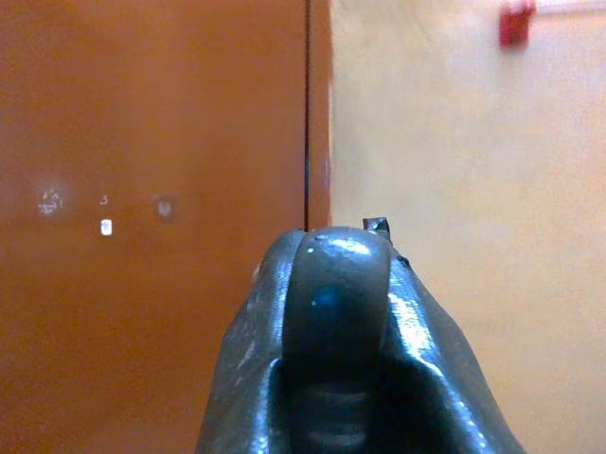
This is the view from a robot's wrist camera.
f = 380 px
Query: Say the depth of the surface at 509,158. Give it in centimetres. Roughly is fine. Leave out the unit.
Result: 57
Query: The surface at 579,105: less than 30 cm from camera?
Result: no
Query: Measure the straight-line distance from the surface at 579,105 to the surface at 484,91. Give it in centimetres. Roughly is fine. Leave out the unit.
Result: 13
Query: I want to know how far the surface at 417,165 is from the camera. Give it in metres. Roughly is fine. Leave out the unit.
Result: 0.59
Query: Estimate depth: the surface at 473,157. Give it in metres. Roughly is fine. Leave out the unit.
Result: 0.57
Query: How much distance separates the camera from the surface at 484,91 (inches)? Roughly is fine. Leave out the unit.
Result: 23
